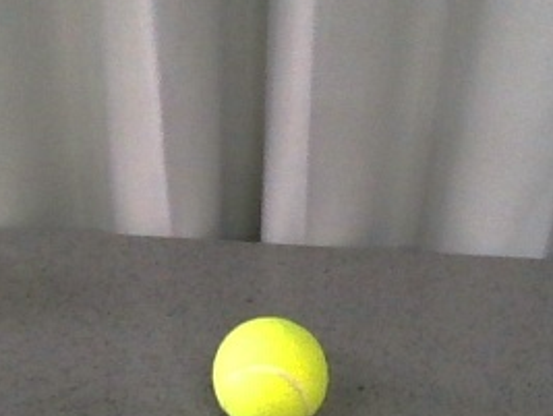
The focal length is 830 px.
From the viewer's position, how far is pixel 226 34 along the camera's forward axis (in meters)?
0.636

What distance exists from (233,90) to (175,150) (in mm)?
67

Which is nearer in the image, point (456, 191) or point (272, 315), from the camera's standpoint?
point (272, 315)

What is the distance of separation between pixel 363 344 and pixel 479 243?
0.587 ft

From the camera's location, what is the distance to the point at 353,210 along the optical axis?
696mm

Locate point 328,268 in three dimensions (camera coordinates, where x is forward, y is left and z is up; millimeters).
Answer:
(673, -41, -49)

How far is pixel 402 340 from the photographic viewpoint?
58.6cm

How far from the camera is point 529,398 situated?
536 mm

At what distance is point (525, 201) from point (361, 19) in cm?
20.2

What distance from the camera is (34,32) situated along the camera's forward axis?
2.100 feet

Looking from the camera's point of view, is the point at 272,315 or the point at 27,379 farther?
the point at 272,315

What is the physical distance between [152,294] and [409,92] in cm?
25.5

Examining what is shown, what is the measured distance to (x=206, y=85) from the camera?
644mm

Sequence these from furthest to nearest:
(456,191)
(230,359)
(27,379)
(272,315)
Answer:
(456,191)
(272,315)
(27,379)
(230,359)

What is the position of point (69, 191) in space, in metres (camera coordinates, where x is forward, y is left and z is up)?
(0.717, 0.182, 0.014)

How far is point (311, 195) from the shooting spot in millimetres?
669

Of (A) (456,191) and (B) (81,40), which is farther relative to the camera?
(A) (456,191)

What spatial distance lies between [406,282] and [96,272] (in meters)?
0.246

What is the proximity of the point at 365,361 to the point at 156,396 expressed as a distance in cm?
14.5

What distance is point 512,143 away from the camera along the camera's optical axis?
64.9 centimetres

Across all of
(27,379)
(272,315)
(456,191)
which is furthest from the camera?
(456,191)

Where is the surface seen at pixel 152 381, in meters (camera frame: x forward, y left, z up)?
(0.530, 0.081, -0.114)

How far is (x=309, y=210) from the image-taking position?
676mm
